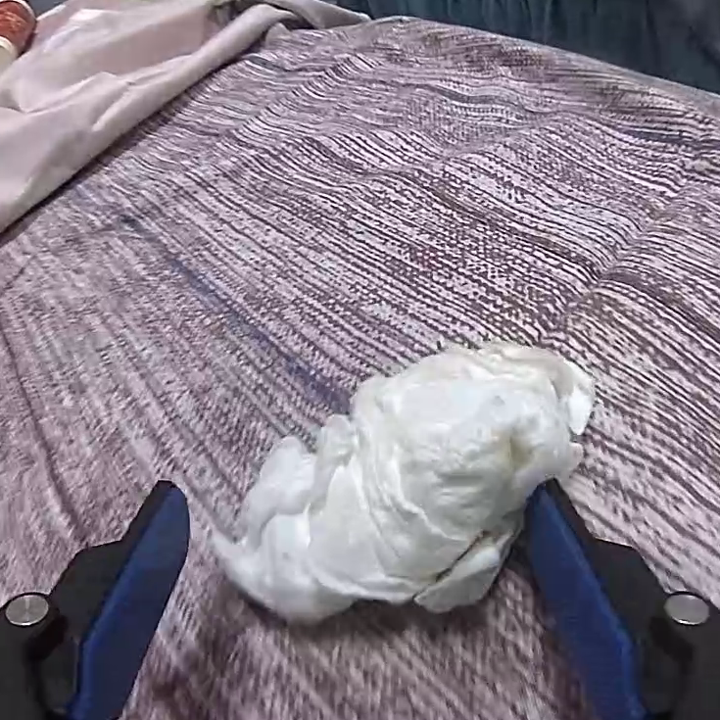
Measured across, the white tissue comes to 1.9 inches.
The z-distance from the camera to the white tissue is 4.4 inches.
